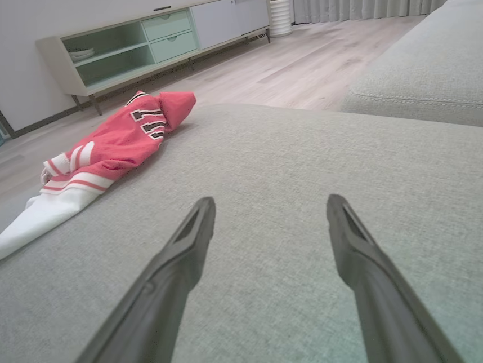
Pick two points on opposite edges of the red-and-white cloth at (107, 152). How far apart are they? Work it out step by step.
Actual size ≈ 25.5 cm
Edges: (6, 227), (189, 92)
Size in pixels = √((189 - 6)² + (227 - 92)²) = 227 px
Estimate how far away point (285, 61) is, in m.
2.188
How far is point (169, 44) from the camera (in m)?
2.083
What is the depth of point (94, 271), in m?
0.196
